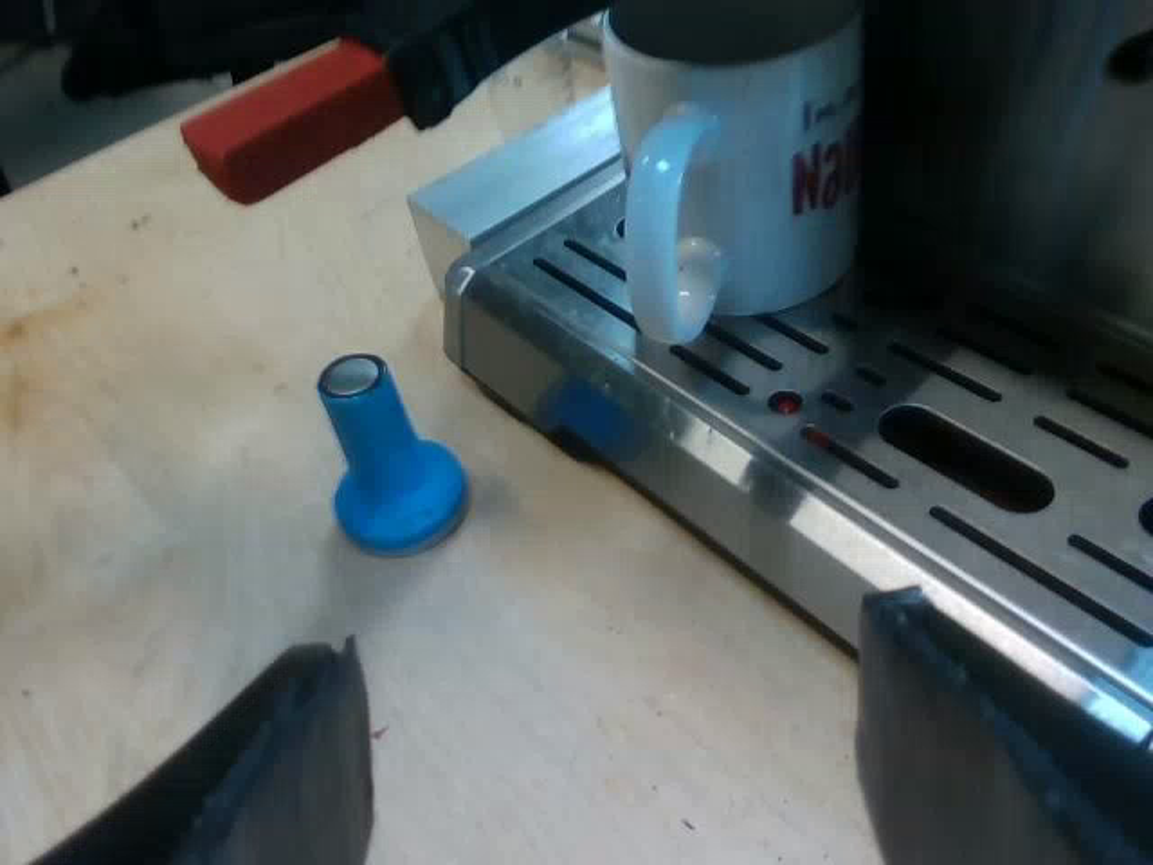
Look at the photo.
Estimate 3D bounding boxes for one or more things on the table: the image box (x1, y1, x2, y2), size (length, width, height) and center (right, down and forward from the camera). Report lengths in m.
1. blue coffee tamper: [317, 355, 468, 555]; [0.046, 0.035, 0.069]; [-0.067, 0.011, 0.393] m

